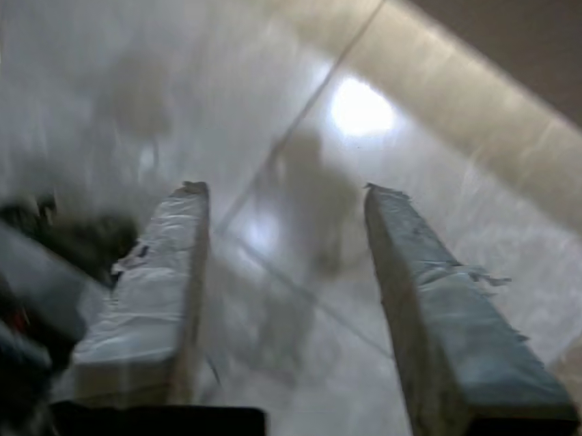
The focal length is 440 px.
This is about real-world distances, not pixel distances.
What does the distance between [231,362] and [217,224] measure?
26.3cm

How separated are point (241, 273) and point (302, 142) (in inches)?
9.81

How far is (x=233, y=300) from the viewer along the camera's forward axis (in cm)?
78.4

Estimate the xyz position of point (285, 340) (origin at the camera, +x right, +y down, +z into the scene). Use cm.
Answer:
(-1.2, 22.0, 78.8)

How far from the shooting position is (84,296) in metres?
0.54

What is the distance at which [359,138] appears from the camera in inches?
27.77

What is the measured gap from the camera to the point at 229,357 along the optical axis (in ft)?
2.65

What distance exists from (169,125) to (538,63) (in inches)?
21.17

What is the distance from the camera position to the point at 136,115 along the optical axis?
2.413 feet

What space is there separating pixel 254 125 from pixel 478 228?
1.272 feet

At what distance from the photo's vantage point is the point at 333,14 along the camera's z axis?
67.3 centimetres

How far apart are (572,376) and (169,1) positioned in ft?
2.77

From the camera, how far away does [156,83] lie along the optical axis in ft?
2.37

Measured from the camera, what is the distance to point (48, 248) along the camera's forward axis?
21.04 inches

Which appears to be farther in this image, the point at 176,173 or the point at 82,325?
the point at 176,173

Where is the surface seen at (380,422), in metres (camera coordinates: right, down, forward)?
(0.157, 0.366, 0.798)

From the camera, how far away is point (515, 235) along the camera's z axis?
2.327 ft

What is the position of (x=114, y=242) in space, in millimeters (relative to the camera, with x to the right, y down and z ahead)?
(-290, 40, 699)

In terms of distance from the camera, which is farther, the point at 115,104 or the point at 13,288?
the point at 115,104

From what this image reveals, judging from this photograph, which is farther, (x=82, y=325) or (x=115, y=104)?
(x=115, y=104)

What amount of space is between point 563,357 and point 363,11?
620mm
